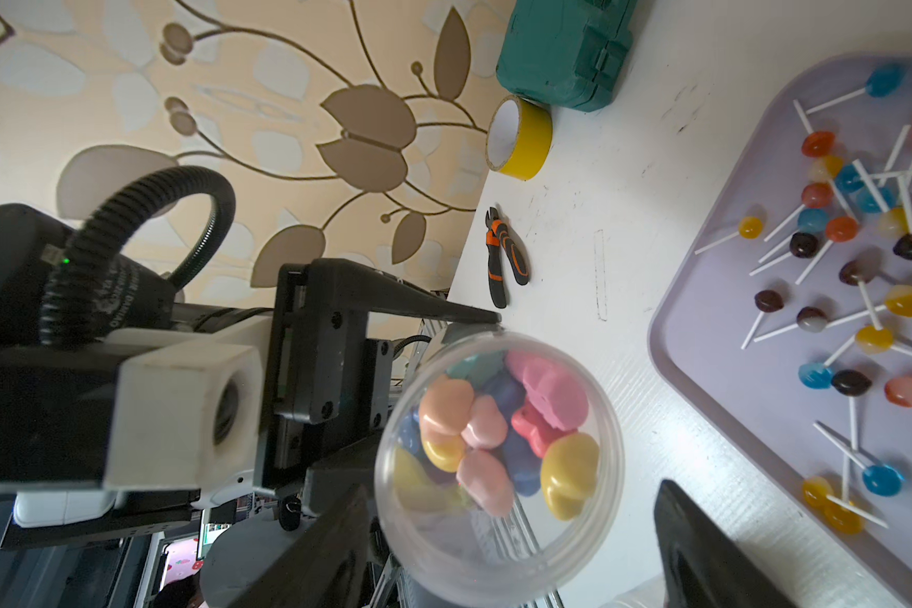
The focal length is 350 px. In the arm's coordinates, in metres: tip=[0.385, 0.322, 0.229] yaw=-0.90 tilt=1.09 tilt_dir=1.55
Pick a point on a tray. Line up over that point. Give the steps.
Tray: at (713, 346)
Going straight down, the gripper lands at: (516, 502)
Offset right in the image ≈ -0.046 m (measured in the arm's xy plane; from this camera angle, the point appears right of the landing spot)
Offset up in the image ≈ 0.047 m
Image right, in the arm's axes = (cos(yaw), sin(yaw)) = (cos(-0.90), sin(-0.90)) = (0.622, -0.783)
Image up, in the arm's axes = (-sin(yaw), cos(yaw)) = (0.783, 0.622)
Move = offset right × image right + offset up × image up = -0.046 × (0.622, -0.783) + 0.047 × (0.783, 0.622) = (0.008, 0.065) m
Goal = tip + move = (0.385, 0.322) + (0.008, 0.065) = (0.393, 0.387) m
Distance to move = √(0.008² + 0.065²) = 0.065 m
Lined up before moving (within 0.02 m)? 0.065 ≥ 0.02, so no
